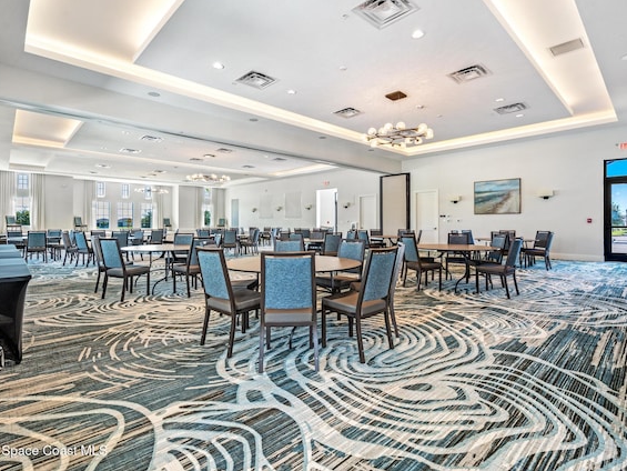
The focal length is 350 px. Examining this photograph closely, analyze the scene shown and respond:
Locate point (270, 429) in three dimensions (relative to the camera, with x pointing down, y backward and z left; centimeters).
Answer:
(104, -190, 23)

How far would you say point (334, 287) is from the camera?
4.22 meters

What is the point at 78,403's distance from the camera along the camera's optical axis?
2.18 meters

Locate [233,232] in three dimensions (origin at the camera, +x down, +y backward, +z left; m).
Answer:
(-0.08, -10.32, 2.33)

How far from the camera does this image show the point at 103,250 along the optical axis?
5.22m

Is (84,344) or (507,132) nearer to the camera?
(84,344)

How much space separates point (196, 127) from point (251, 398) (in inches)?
253

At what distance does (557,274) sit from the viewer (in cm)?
710

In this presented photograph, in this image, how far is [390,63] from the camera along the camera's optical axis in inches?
213

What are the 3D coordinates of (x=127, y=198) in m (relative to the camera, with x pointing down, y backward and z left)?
(-2.03, -19.39, 10.23)

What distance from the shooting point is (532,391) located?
232cm

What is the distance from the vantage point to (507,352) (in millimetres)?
3019

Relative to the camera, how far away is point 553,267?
8239mm

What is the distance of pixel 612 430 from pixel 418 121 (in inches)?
302

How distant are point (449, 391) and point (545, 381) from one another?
0.72m

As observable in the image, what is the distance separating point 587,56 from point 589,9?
6.14ft

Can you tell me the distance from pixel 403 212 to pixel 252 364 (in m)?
10.9

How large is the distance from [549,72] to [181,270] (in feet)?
23.3

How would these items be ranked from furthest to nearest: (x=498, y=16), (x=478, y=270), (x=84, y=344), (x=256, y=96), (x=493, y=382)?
(x=256, y=96)
(x=478, y=270)
(x=498, y=16)
(x=84, y=344)
(x=493, y=382)

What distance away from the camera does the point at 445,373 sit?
8.54 feet

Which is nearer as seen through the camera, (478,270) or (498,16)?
(498,16)

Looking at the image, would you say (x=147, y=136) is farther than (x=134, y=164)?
No

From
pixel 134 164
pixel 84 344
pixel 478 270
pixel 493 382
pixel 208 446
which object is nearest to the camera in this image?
pixel 208 446
